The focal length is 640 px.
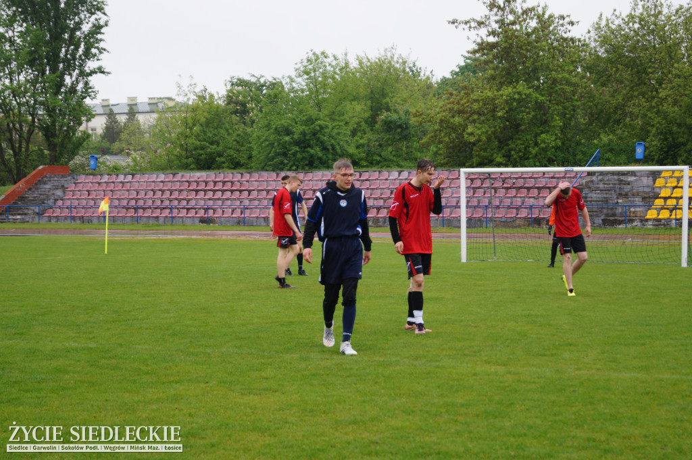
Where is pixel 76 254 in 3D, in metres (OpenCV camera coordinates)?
(-8.37, 0.78, 19.97)

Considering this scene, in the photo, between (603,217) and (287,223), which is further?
(603,217)

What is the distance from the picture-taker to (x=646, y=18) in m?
38.5

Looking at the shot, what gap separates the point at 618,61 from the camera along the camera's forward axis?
39.5 meters

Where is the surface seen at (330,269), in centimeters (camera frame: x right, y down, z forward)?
(-17, 44, 708)

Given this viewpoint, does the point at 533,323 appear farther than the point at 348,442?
Yes

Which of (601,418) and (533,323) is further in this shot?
(533,323)

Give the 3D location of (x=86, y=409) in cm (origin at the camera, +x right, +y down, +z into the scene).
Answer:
(-208, 144, 516)

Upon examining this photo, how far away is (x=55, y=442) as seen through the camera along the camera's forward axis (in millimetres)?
4488

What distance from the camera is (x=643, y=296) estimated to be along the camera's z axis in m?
10.8

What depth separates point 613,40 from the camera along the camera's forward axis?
1593 inches

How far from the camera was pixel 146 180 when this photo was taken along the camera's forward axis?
4238 centimetres

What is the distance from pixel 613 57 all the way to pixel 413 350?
38228mm

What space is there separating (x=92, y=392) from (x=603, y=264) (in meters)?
14.3

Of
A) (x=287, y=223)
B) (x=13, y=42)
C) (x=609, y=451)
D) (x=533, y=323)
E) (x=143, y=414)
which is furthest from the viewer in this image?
(x=13, y=42)

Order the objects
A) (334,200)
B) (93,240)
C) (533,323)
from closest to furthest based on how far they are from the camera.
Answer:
(334,200)
(533,323)
(93,240)

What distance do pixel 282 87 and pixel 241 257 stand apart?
34021 mm

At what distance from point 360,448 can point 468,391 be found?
1.55 meters

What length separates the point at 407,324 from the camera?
8273mm

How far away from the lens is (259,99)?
64125mm

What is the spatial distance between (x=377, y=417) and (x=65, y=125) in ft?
163

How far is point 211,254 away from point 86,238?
11765 millimetres

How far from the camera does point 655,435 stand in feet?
14.6
